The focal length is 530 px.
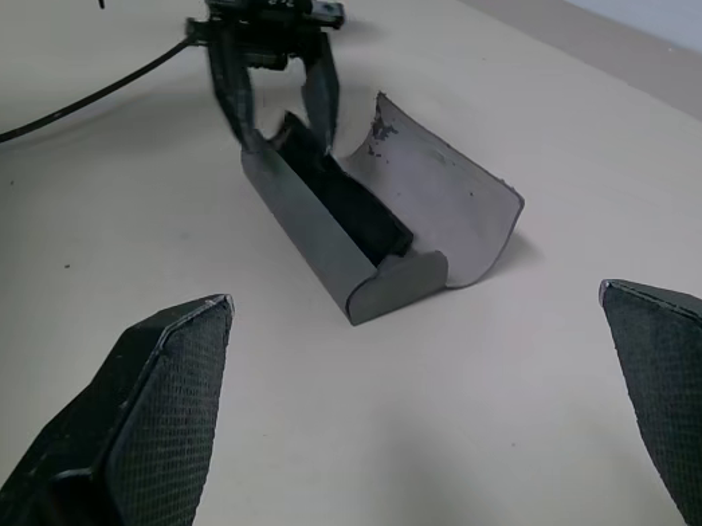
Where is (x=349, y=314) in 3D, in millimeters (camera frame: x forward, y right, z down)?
(256, 0, 25)

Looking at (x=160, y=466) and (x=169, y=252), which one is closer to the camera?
(x=160, y=466)

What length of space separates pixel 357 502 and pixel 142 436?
0.472ft

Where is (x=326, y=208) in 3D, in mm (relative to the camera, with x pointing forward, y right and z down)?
(280, -12, -28)

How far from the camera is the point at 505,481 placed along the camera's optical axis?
7.68 inches

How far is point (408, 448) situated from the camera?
206mm

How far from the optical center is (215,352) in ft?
0.297

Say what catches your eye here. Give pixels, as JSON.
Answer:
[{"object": "black sunglasses", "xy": [344, 214]}, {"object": "grey glasses case", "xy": [314, 230]}]

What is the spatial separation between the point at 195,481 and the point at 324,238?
0.642 feet

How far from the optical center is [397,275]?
258 mm

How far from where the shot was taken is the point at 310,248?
0.909 feet

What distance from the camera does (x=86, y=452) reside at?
5.7cm

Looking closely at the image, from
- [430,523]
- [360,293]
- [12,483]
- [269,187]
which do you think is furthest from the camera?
[269,187]

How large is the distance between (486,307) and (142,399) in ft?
0.752

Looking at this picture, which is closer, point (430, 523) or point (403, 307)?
point (430, 523)

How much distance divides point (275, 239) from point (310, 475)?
148 millimetres

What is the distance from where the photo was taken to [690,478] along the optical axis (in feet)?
0.236

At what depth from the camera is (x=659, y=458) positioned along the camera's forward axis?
8.0cm
